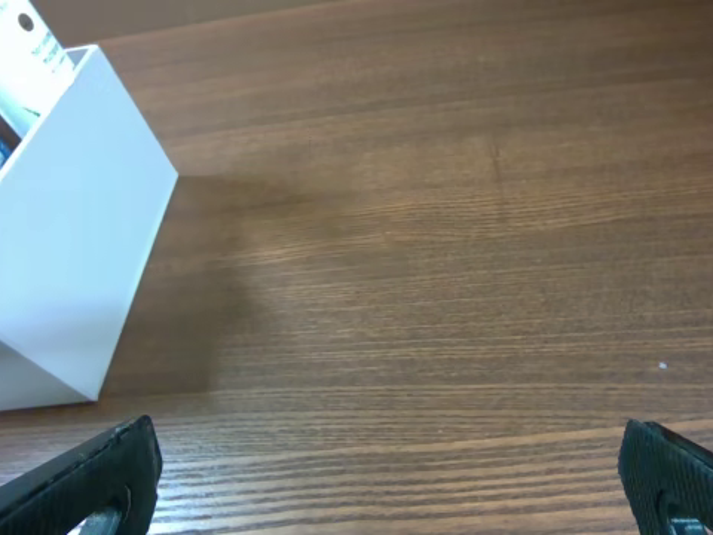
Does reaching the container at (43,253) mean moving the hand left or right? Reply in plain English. To reach the container, the hand has to go left.
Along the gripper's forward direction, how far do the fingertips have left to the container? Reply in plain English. The container lies ahead of the gripper tips, along the gripper axis, by 13.7 cm.
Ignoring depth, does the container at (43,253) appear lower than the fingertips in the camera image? No.
